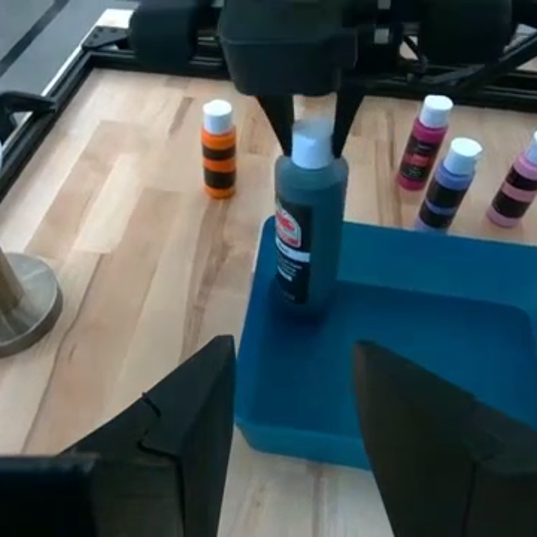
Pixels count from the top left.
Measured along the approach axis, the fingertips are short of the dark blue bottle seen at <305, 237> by twenty-three centimetres.
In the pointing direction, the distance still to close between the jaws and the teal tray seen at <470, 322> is twenty-nine centimetres.
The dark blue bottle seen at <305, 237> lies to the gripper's right.
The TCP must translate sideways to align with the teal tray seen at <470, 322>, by eighteen centimetres right.
